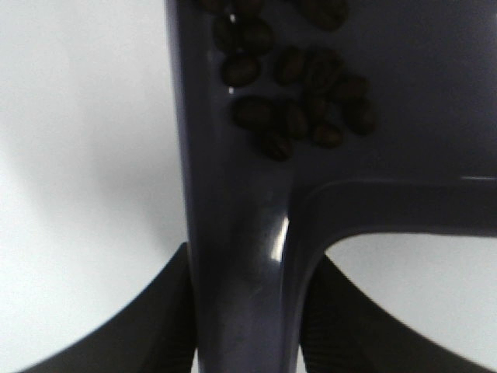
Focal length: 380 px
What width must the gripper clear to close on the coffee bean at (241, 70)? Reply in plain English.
I'd say 1.1 centimeters.

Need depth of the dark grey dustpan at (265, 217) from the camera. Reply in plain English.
12.2 centimeters from the camera.

